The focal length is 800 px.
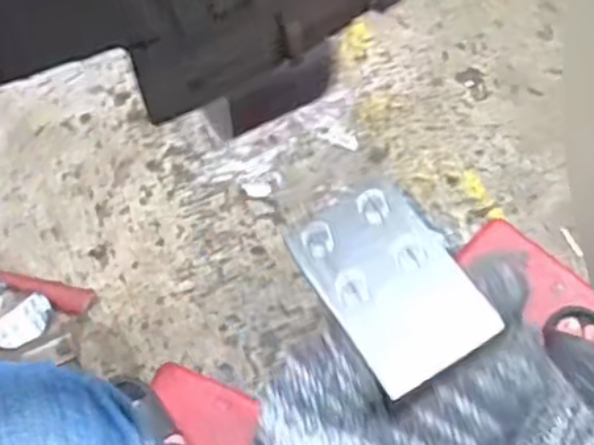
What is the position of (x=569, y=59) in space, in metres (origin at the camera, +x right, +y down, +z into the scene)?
(0.457, -0.273, 1.358)

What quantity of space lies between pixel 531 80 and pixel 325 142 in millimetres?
366

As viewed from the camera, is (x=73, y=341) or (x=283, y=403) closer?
(x=283, y=403)

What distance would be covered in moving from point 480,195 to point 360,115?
234mm

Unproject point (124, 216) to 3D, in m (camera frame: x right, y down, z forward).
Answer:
(-0.276, -0.009, 1.280)

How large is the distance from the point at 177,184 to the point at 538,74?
24.86 inches

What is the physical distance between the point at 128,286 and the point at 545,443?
942 millimetres

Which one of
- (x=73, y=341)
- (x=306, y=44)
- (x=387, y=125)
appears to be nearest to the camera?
(x=306, y=44)

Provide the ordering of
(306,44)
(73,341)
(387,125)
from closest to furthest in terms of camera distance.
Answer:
(306,44), (73,341), (387,125)

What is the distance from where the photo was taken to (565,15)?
1406mm

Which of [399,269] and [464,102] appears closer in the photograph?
[399,269]

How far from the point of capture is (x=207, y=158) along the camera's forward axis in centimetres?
132.4

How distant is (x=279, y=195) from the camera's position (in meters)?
1.279

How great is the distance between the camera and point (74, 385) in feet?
1.450

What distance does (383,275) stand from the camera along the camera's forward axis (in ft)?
1.009

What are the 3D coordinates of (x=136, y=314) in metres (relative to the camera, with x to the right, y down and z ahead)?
(-0.244, 0.139, 1.216)

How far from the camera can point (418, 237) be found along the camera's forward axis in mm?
313

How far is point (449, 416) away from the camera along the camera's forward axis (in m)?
0.299

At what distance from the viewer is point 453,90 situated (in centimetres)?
135.5

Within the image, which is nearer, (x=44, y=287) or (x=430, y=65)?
(x=44, y=287)

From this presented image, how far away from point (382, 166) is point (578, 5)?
0.458 m

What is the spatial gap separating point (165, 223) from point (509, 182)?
55.5cm

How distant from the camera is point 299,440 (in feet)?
0.980
